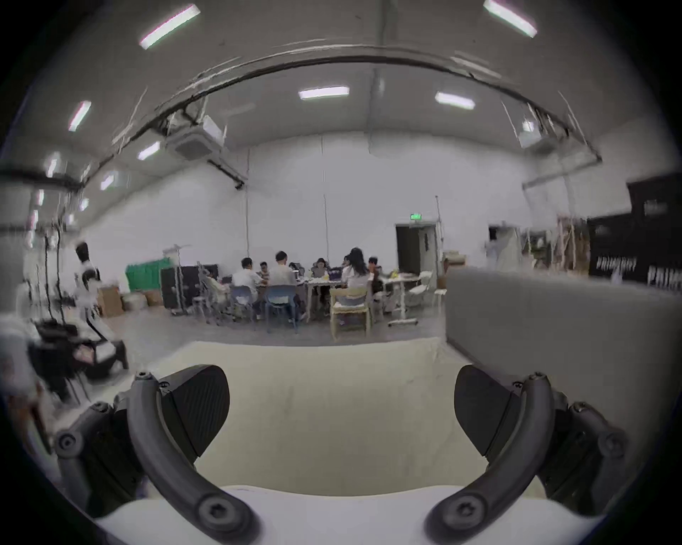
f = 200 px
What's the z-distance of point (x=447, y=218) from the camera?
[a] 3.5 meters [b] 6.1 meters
[b]
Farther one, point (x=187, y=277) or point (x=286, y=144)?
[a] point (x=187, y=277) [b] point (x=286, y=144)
[b]
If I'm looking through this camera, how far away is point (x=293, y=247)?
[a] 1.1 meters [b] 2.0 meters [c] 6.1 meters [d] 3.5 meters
[c]
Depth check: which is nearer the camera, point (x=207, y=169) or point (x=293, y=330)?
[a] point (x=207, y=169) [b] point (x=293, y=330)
[b]
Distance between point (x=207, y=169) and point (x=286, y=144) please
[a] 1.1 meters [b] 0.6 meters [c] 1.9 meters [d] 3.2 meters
[d]
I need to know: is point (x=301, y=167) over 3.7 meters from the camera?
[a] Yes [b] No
[a]
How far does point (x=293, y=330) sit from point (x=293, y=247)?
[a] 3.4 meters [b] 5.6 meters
[a]
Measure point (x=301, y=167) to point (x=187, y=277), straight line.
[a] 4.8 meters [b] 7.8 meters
[a]
